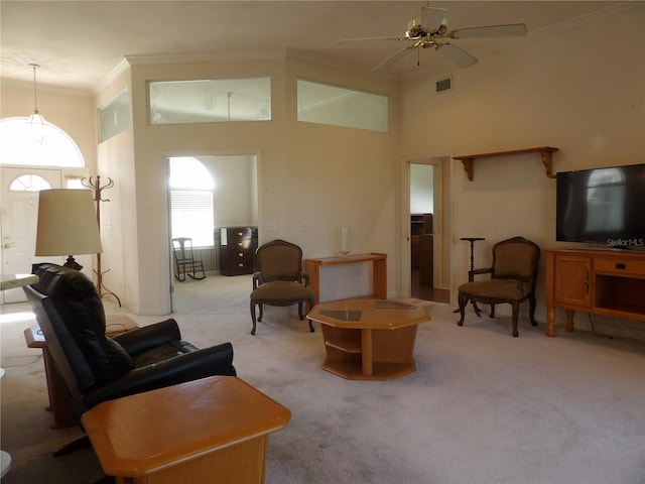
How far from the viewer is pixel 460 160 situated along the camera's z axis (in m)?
5.37

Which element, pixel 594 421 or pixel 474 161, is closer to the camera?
pixel 594 421

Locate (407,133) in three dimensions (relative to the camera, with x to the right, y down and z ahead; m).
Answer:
(1.19, -1.52, 6.03)

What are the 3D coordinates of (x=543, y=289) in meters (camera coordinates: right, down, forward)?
(2.40, 0.52, 4.66)

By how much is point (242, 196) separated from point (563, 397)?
301 inches

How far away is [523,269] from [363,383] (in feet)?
8.21

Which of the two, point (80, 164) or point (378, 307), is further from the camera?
point (80, 164)

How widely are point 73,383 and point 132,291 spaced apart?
4059 mm

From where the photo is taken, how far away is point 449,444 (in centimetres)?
226

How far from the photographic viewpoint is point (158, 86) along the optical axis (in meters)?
5.29

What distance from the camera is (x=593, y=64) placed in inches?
165

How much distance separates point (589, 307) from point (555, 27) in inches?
111

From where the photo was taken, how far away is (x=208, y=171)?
8.96 metres

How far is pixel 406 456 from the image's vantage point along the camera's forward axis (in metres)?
2.15

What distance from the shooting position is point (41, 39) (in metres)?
4.58

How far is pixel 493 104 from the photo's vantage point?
16.5ft

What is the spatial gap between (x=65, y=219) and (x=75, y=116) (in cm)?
473

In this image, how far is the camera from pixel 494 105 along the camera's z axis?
5020 millimetres

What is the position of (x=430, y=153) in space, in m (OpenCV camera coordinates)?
(1.44, -1.17, 5.73)

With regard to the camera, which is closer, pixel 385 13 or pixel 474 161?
pixel 385 13

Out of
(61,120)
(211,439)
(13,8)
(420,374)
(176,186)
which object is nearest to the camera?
(211,439)

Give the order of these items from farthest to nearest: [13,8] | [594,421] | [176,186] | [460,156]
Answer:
[176,186], [460,156], [13,8], [594,421]

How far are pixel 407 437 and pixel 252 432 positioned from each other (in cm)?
130
